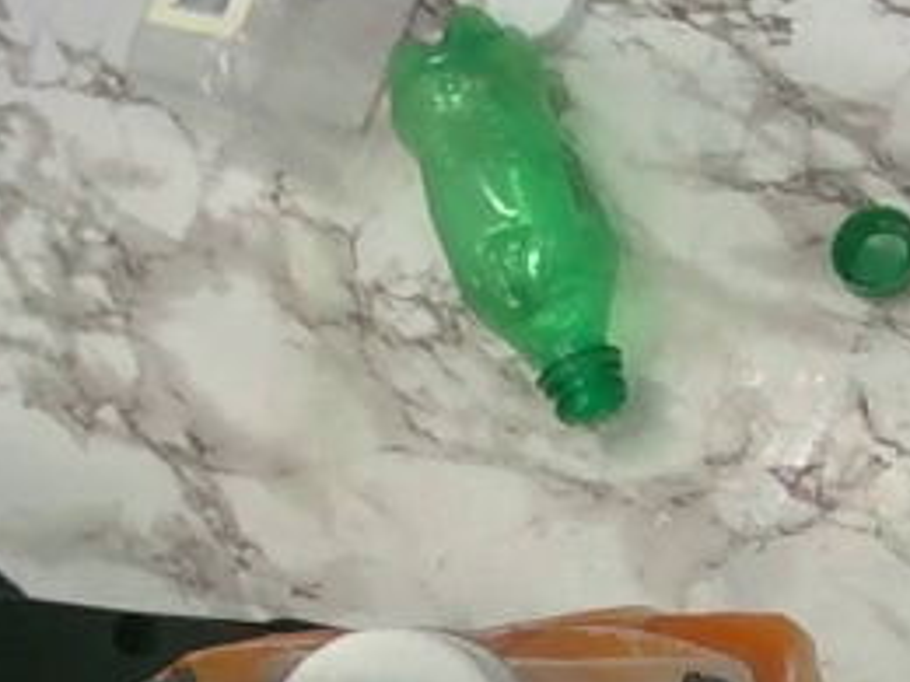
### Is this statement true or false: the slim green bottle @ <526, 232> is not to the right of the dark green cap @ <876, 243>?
true

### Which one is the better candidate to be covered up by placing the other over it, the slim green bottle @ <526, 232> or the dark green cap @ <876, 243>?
the dark green cap

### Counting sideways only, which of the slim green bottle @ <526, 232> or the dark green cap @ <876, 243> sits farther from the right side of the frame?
the slim green bottle

